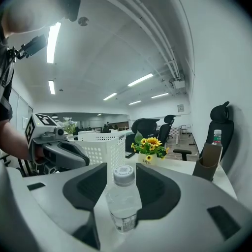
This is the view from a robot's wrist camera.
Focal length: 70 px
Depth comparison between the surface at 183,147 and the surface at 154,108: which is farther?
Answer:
the surface at 154,108
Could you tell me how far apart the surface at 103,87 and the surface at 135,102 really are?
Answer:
3.27 m
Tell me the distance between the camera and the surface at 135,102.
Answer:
6.80 m
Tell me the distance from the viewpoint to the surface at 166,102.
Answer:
5.46 m
